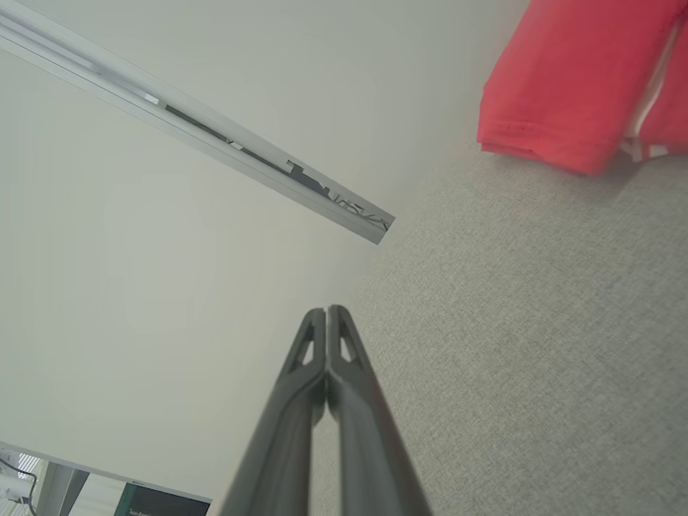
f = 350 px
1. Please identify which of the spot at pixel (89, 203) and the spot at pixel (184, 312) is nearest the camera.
spot at pixel (89, 203)
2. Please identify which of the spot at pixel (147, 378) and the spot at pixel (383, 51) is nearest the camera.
spot at pixel (383, 51)
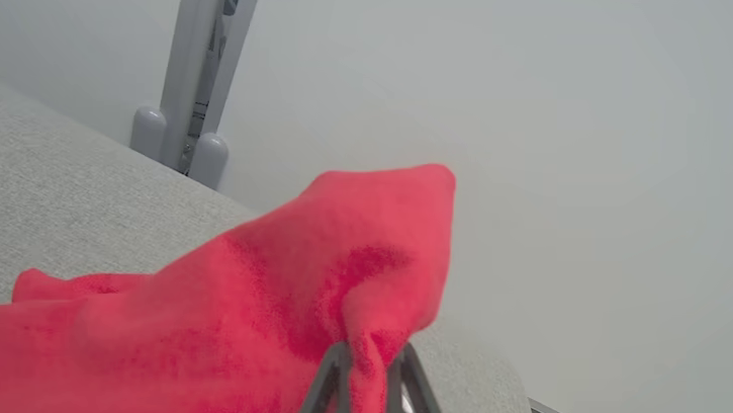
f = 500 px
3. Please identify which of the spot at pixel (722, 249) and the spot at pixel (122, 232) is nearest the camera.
spot at pixel (122, 232)
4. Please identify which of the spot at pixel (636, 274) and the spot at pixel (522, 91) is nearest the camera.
spot at pixel (522, 91)
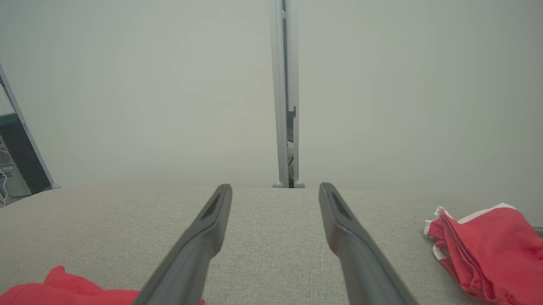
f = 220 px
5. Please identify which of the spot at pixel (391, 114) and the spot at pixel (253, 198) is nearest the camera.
spot at pixel (253, 198)
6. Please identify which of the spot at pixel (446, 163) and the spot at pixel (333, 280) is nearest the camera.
spot at pixel (333, 280)
